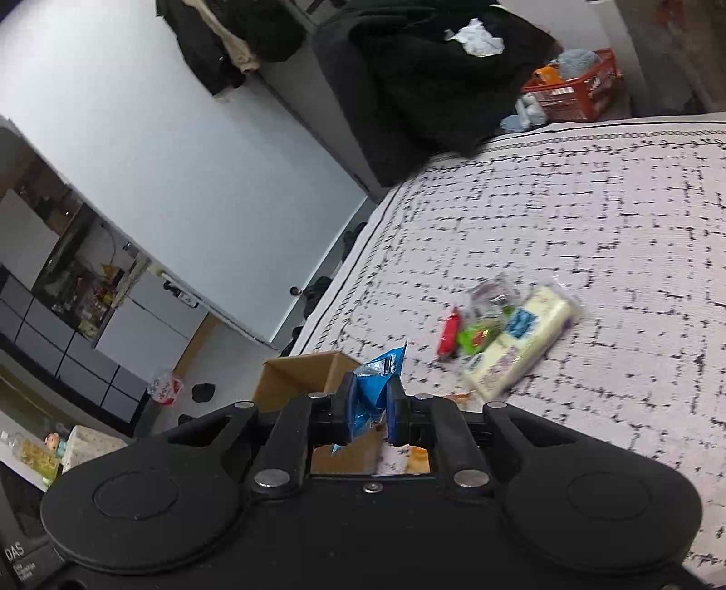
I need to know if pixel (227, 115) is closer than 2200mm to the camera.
yes
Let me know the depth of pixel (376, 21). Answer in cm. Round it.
43
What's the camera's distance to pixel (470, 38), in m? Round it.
0.47
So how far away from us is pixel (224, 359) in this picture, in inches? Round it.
72
